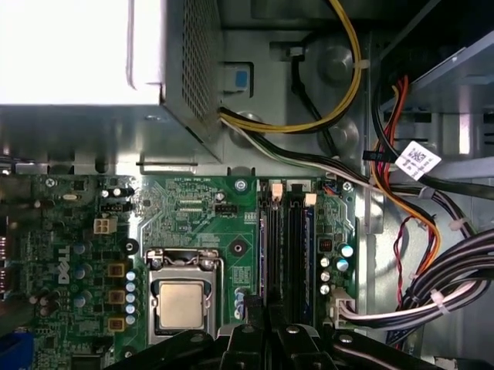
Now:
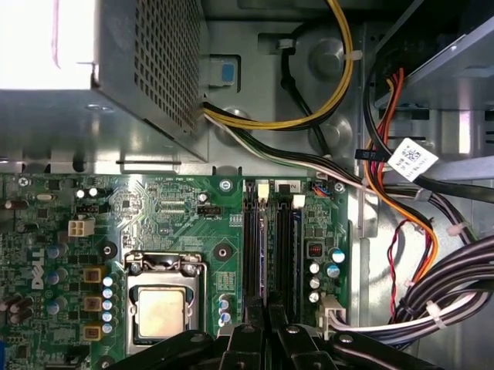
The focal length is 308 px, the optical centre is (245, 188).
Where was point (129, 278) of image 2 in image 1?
[150, 273]
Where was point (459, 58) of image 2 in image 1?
[460, 67]
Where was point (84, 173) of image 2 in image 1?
[106, 174]
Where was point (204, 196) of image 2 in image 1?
[221, 195]
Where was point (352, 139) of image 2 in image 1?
[358, 141]
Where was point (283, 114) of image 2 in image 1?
[294, 118]
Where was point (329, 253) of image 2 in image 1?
[338, 248]
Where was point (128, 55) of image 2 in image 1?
[179, 73]
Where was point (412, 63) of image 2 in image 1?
[416, 71]
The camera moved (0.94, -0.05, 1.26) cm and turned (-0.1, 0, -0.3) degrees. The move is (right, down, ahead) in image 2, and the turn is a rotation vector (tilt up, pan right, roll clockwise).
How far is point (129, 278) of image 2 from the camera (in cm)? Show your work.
Same point in image 1: (150, 273)
Lens distortion: small
Without the rotation = (150, 273) rotated by (0.1, 0, 0.3) degrees = (150, 272)
Shift in x = 150 - 129 = 21 px
Pixels from centre = 150 - 245 = -95 px
Depth = (focal length · move right - pixels from centre · move ahead) / shift = (308 · 0.94 - (-95) · 1.26) / 21 = (289.52 - (-119.7)) / 21 = 409.22 / 21 = 19.5 cm
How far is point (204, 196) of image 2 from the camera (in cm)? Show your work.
Same point in image 1: (221, 195)
Lens distortion: small
Without the rotation = (221, 195) rotated by (0.1, 0, 0.3) degrees = (221, 194)
Shift in x = 221 - 204 = 17 px
Pixels from centre = 221 - 245 = -24 px
Depth = (focal length · move right - pixels from centre · move ahead) / shift = (308 · 0.94 - (-24) · 1.26) / 17 = (289.52 - (-30.24)) / 17 = 319.76 / 17 = 18.8 cm
